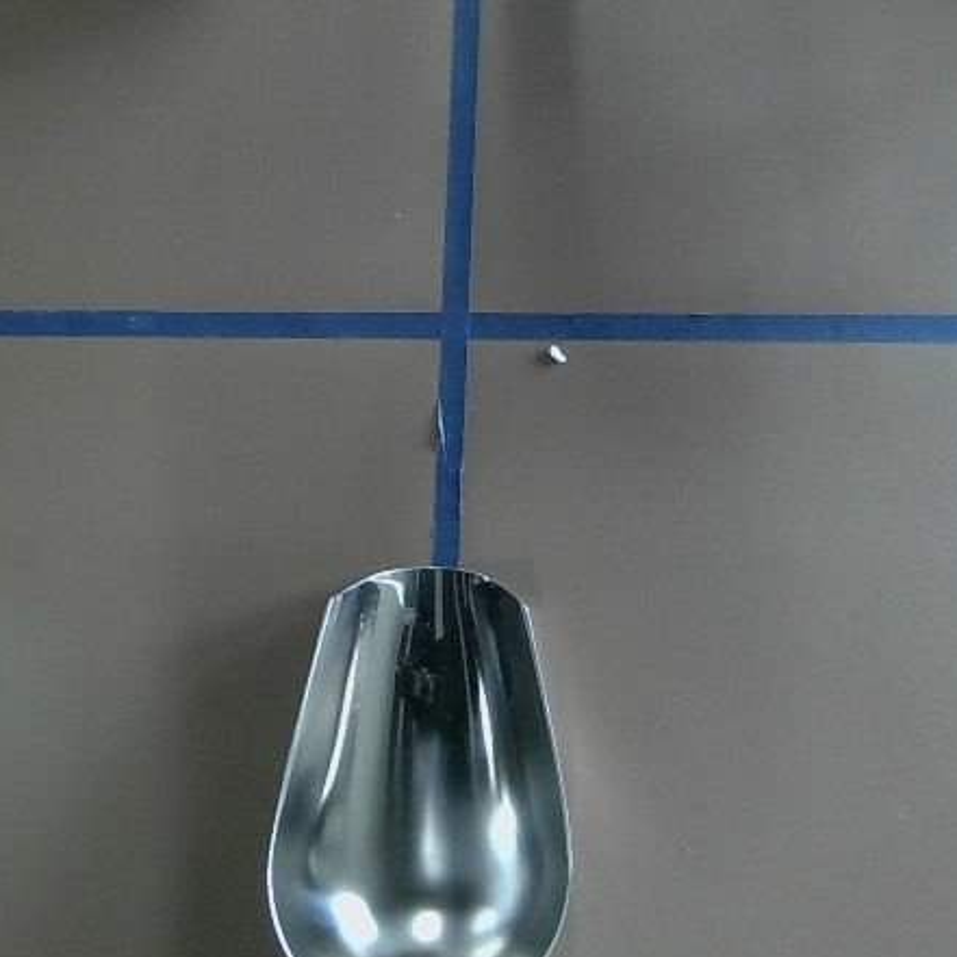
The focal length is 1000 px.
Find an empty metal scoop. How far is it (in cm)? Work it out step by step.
Position in the image: (422, 827)
Opposite edges: (278, 802), (565, 802)
Size in pixels = 565 - 278 = 287 px
Physical size ≈ 9.4 cm
Depth = focal length × physical size / size in pixels = 1000 × 9.4 / 287 = 32.8 cm
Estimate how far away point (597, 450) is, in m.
0.36
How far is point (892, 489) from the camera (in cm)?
35.3
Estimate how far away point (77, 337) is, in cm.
38.5
